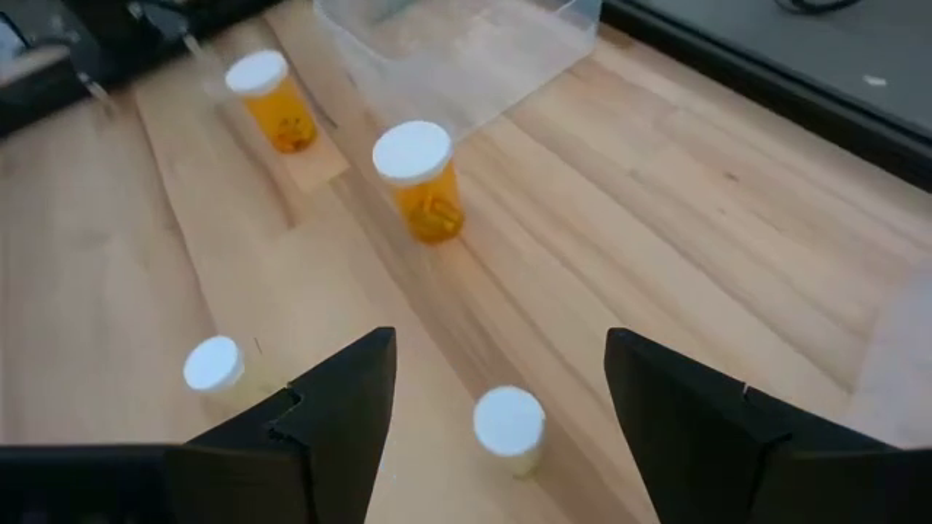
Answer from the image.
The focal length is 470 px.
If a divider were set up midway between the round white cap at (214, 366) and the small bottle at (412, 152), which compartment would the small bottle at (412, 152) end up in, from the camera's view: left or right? Right
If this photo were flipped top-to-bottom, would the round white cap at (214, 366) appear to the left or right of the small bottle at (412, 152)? Left
